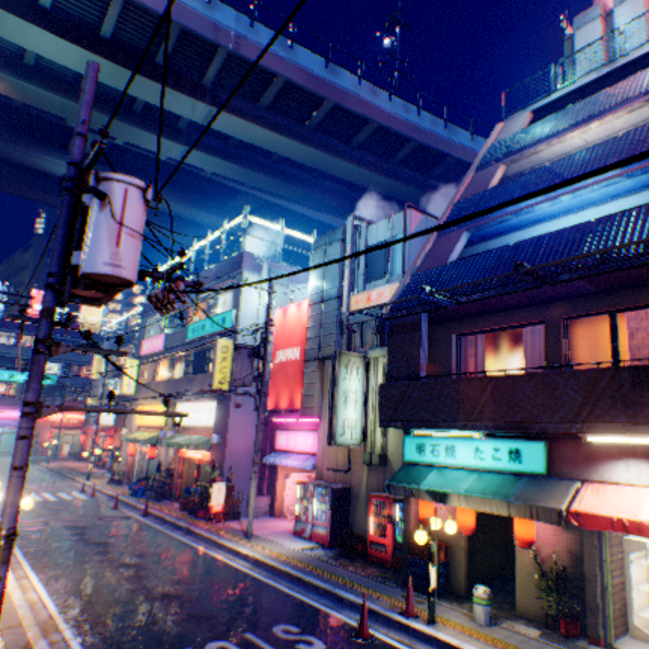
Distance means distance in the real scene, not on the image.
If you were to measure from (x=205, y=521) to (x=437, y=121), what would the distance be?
100ft

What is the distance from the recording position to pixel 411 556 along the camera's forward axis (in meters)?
12.8

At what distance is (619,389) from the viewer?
27.3 feet

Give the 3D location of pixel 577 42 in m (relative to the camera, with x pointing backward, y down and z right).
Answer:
(-17.67, -10.68, 9.66)

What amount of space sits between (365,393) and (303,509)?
204 inches

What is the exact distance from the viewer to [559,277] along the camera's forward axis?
9794 millimetres

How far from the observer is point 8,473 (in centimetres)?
3990

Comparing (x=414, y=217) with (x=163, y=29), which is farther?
(x=163, y=29)

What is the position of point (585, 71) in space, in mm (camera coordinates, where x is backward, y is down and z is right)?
(-17203, -9364, 9706)

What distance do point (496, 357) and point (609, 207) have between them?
16.2 feet

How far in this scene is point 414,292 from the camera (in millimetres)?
13724

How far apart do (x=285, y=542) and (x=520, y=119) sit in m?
18.4

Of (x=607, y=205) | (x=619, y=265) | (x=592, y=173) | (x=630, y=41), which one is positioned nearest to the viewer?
(x=592, y=173)

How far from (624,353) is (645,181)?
15.3 ft

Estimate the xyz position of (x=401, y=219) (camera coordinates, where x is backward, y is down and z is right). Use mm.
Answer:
(-18452, -4055, 3047)

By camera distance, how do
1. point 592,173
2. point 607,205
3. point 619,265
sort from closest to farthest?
point 592,173
point 619,265
point 607,205

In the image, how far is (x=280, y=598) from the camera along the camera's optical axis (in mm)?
12329

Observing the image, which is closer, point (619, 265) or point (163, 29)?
point (619, 265)

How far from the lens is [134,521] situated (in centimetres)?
2189

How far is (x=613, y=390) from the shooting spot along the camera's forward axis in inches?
330

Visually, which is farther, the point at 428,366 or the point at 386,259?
the point at 386,259

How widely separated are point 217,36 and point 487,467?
26.8 meters

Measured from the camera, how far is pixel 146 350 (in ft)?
113
